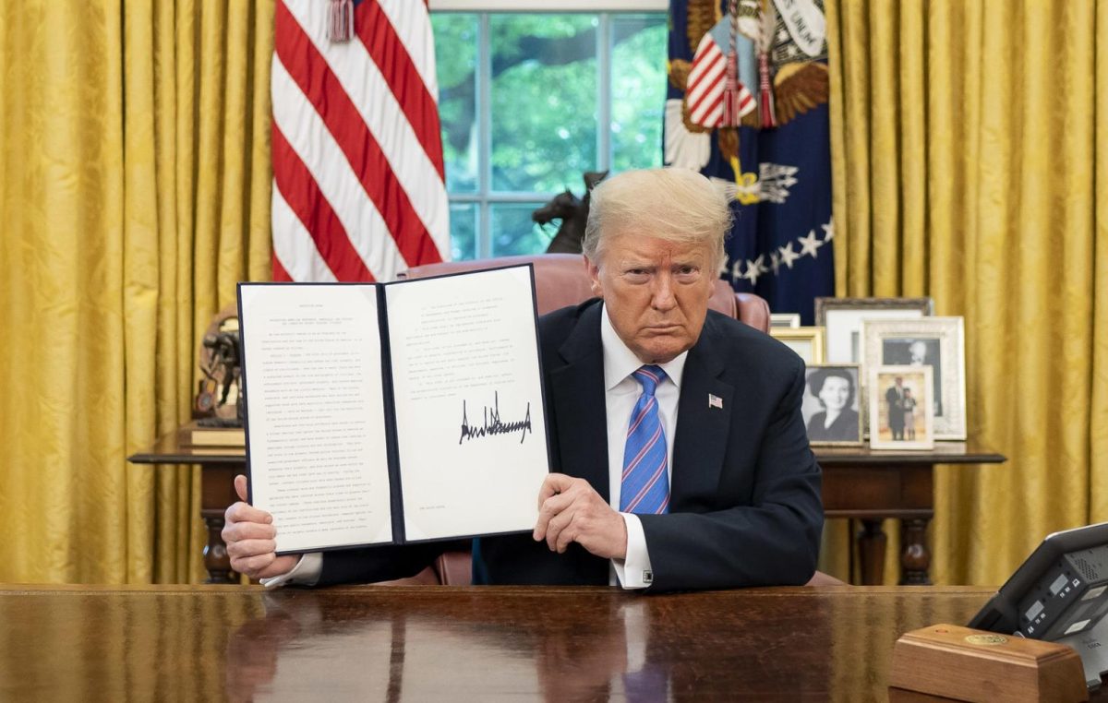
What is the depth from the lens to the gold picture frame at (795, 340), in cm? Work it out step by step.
Edges: (769, 333), (823, 333)
Real size across the view ≈ 14.4 cm
Size in pixels = 823 − 769 = 54 px
Focal length ≈ 1260 px
Distance from the camera = focal length × real size / size in pixels = 1260 × 14.4 / 54 = 336.0 cm
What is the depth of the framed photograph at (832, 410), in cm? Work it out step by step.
Edges: (831, 365), (831, 445)
Real size across the view ≈ 20.5 cm
Size in pixels = 445 − 365 = 80 px
Distance from the camera = focal length × real size / size in pixels = 1260 × 20.5 / 80 = 322.9 cm
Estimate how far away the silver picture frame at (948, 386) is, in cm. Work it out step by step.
Edges: (937, 316), (937, 441)
Real size across the view ≈ 33.3 cm
Size in pixels = 441 − 316 = 125 px
Distance from the camera = focal length × real size / size in pixels = 1260 × 33.3 / 125 = 335.7 cm
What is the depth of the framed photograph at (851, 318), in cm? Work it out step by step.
Edges: (815, 314), (933, 314)
Real size across the view ≈ 32.8 cm
Size in pixels = 933 − 815 = 118 px
Distance from the camera = focal length × real size / size in pixels = 1260 × 32.8 / 118 = 350.2 cm
